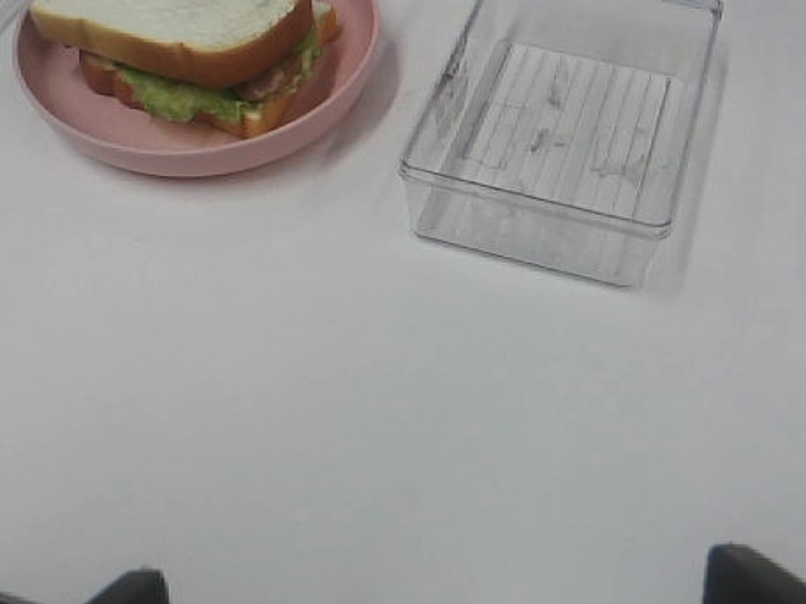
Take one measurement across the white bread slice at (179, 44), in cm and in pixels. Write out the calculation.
Actual size ≈ 13.0 cm
Edges: (62, 44), (298, 44)
Apparent size = 298 - 62 = 236 px
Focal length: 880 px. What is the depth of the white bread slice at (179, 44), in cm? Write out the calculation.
Depth = focal length × actual size / apparent size = 880 × 13.0 / 236 = 48.5 cm
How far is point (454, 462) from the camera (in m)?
0.39
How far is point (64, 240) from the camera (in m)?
0.45
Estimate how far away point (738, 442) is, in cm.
39.6
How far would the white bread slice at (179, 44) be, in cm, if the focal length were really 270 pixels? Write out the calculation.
Depth = focal length × actual size / apparent size = 270 × 13.0 / 236 = 14.9 cm
